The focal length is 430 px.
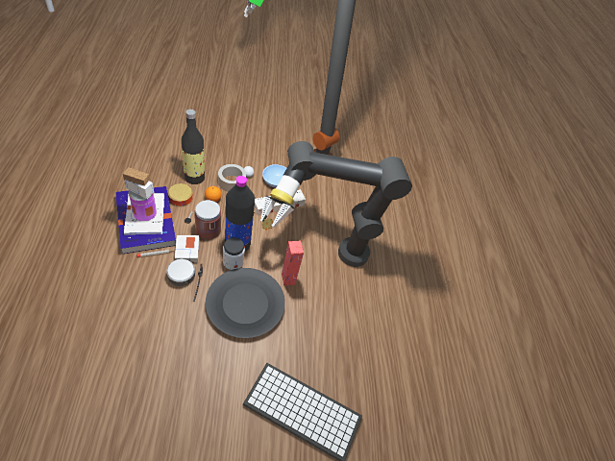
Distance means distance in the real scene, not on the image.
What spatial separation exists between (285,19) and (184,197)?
1542mm

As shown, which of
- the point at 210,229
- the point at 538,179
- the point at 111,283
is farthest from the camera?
the point at 538,179

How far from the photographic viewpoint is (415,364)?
4.264 feet

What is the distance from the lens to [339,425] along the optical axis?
114.0 centimetres

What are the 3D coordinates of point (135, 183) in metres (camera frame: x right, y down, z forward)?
(-0.526, -0.142, 1.300)

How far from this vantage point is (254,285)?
1.37 m

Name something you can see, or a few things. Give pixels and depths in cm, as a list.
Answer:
- plate (245, 303): 133.0 cm
- keyboard (304, 411): 114.5 cm
- can (142, 206): 135.2 cm

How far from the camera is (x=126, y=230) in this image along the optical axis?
54.20 inches

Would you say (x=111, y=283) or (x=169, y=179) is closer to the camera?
(x=111, y=283)

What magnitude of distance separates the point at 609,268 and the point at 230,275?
1.48 meters

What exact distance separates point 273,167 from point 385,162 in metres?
0.60

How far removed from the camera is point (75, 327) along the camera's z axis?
1.20 metres

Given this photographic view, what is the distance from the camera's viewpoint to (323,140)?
165.9 cm

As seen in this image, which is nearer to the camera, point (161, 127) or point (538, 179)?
point (161, 127)

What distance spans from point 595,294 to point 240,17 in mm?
2231

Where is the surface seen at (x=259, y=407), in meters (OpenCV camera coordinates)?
(-0.127, 0.473, 1.136)

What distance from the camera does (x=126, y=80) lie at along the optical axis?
6.308 feet

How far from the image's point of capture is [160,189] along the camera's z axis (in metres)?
1.52
